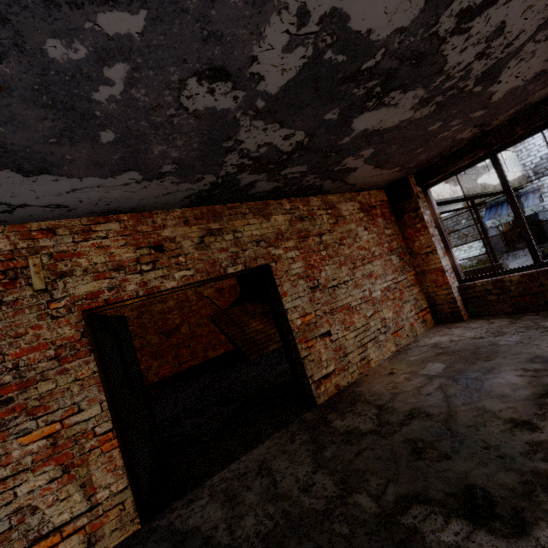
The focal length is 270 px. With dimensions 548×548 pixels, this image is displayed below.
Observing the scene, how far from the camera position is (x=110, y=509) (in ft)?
8.46

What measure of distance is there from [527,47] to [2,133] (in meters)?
4.48

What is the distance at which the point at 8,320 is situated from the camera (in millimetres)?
2531

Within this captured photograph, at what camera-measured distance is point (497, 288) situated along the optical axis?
201 inches

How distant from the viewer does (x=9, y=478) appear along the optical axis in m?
2.30

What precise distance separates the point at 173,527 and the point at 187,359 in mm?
9693

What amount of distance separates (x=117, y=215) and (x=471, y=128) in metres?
5.29

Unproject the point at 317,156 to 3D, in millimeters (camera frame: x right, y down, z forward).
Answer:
(548, -1491, 3471)

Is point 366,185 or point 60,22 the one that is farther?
point 366,185

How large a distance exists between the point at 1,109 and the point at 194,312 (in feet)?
37.0

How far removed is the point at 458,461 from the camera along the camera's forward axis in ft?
7.11

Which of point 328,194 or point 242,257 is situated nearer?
point 242,257

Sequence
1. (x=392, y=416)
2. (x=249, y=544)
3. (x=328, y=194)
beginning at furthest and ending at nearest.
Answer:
1. (x=328, y=194)
2. (x=392, y=416)
3. (x=249, y=544)

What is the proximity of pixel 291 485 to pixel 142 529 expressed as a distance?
1.50 meters

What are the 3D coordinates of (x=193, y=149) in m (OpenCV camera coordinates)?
(-0.73, -1.14, 2.50)

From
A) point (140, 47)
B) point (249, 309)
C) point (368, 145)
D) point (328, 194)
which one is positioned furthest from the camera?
point (249, 309)

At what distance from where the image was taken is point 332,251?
491 centimetres

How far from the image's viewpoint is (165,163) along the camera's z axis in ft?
8.45

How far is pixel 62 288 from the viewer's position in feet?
9.17

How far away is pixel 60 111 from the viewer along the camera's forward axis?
1.69 metres

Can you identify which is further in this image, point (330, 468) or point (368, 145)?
point (368, 145)

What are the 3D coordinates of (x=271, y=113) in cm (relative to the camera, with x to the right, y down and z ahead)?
(-2, -139, 237)

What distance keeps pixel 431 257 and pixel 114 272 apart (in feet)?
18.8
